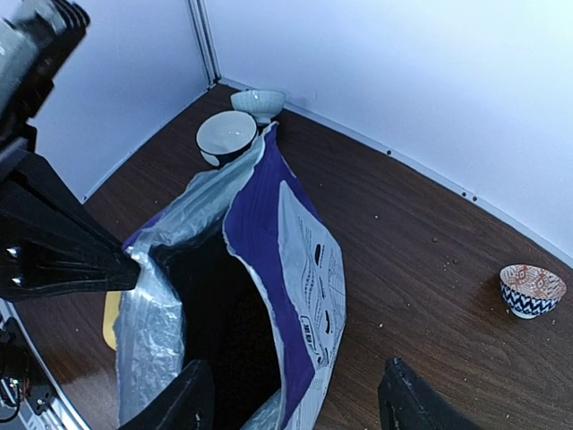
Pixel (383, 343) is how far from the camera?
38.8 centimeters
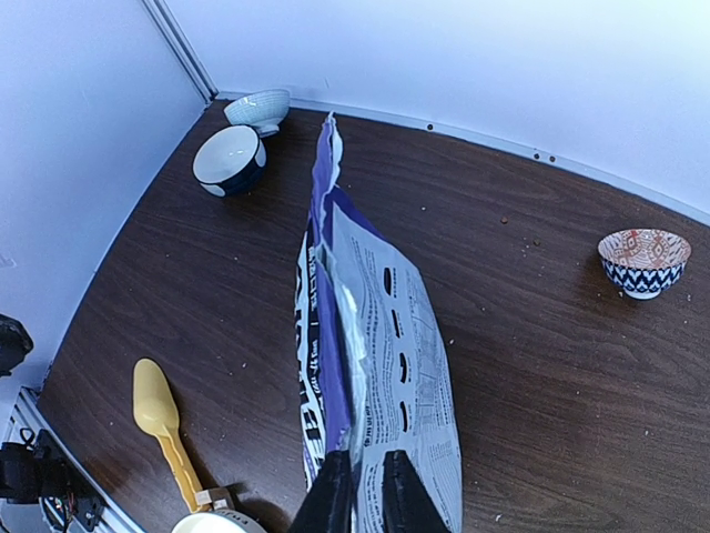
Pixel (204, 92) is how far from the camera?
70.7 centimeters
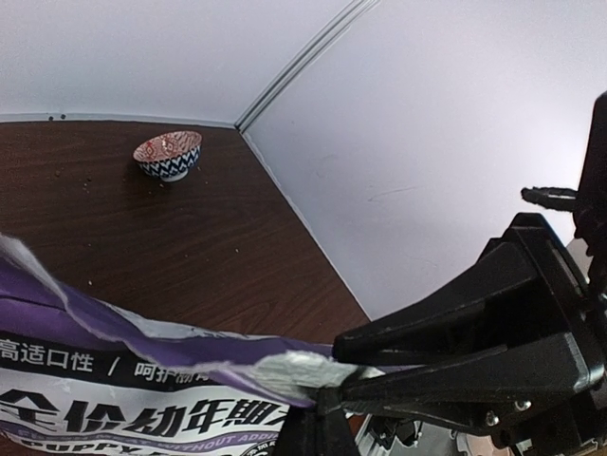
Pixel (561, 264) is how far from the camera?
9.8 centimeters
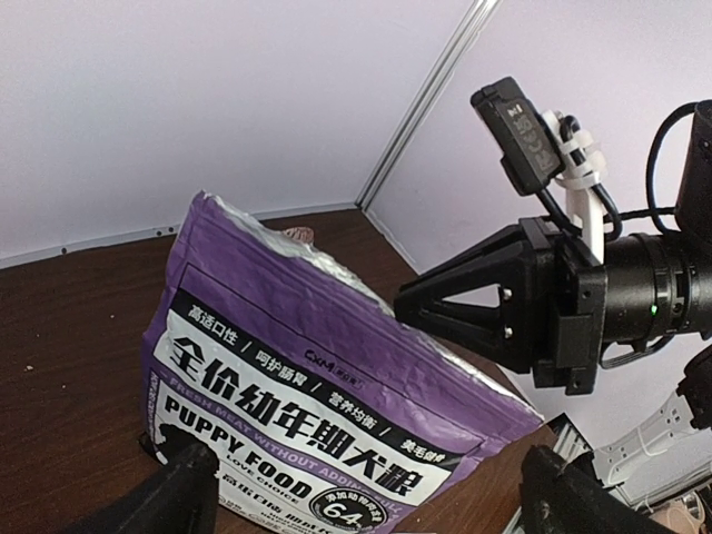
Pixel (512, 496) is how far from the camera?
51.6 centimeters
